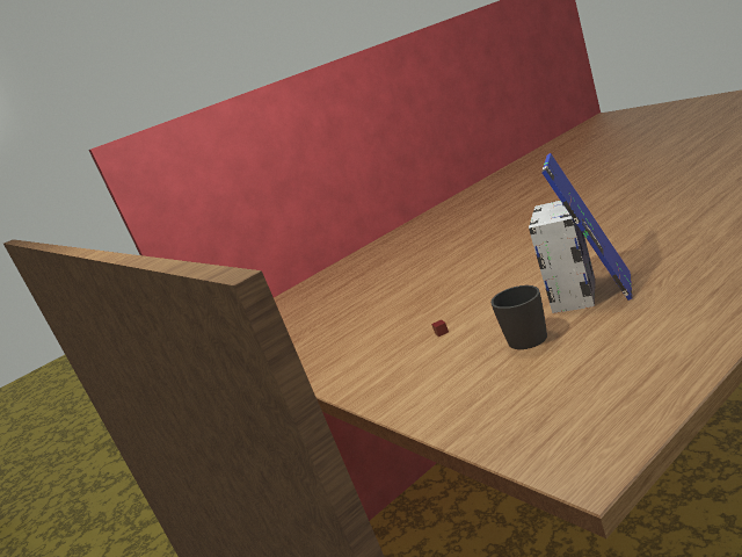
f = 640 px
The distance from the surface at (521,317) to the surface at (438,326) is 0.196 metres.
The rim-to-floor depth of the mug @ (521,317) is 0.073 metres.
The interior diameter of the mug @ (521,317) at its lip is 0.068 metres.
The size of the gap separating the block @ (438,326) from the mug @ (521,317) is 0.128 metres.
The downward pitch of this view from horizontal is 18°.
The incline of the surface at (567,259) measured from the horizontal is 90°.
